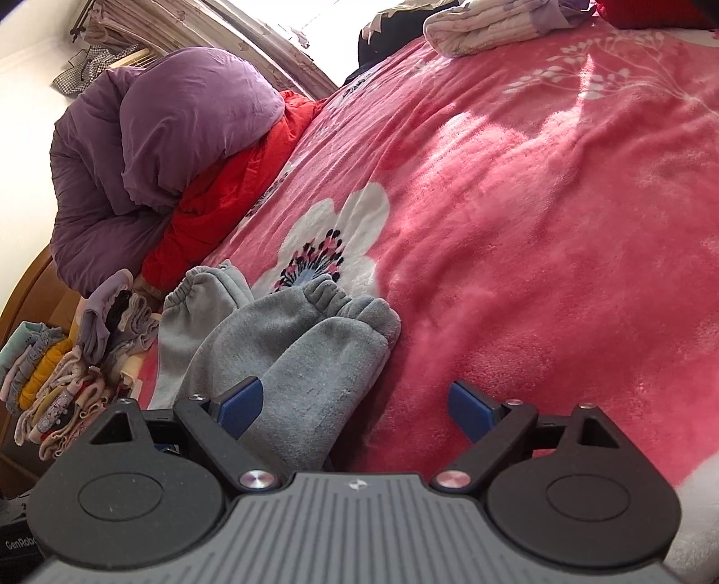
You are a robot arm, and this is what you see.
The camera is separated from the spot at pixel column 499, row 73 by 274 millimetres.
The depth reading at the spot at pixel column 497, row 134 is 230 millimetres.
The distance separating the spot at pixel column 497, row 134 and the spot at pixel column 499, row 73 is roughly 125 millimetres.
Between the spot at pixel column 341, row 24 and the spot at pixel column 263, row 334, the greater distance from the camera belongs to the spot at pixel column 341, row 24.
